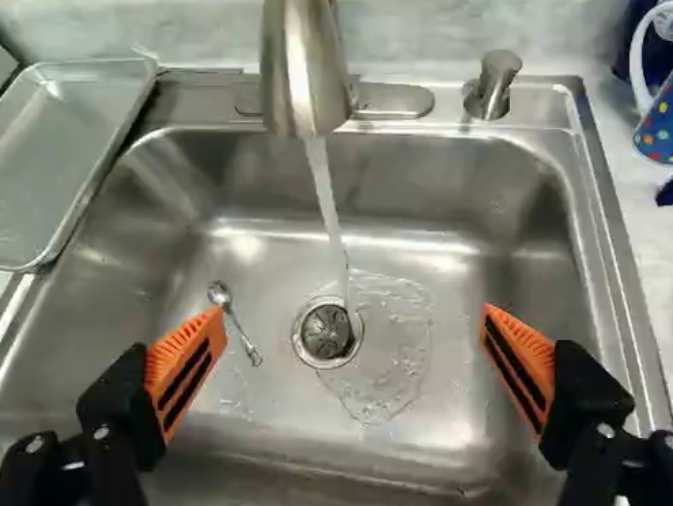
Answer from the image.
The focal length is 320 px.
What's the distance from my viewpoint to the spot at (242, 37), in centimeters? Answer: ~43.1 centimeters
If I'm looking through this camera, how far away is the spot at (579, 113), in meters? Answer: ~0.361 meters
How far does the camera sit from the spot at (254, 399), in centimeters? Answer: ~48.9 centimeters
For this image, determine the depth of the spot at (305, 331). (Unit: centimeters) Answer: ~52.4 centimeters
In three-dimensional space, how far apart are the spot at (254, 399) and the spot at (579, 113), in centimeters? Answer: ~56.8 centimeters
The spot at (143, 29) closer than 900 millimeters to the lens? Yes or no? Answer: yes
